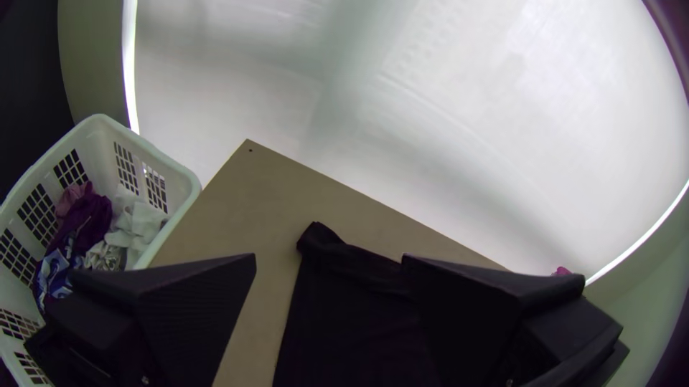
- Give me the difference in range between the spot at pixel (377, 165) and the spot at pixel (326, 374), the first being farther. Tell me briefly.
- 23.9 centimeters more distance.
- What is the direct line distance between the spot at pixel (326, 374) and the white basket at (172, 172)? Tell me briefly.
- Around 41.4 centimeters, point to point.
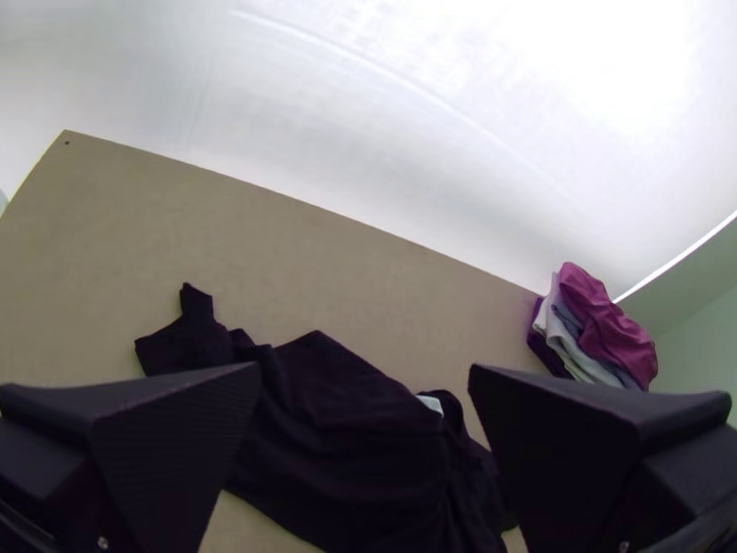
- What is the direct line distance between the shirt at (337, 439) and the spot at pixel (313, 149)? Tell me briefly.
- Around 39.1 centimeters, point to point.
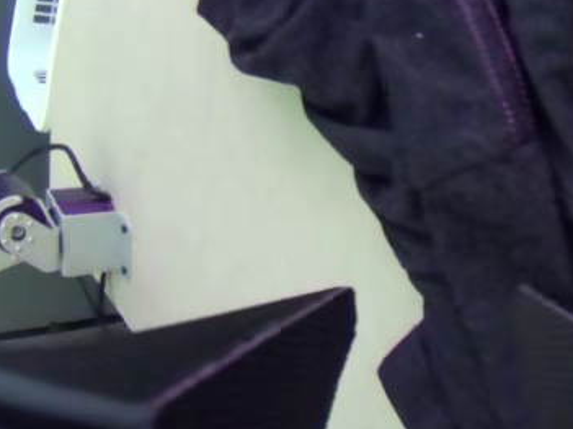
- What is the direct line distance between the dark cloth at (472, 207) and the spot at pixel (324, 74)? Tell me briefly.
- Around 7.6 centimeters, point to point.
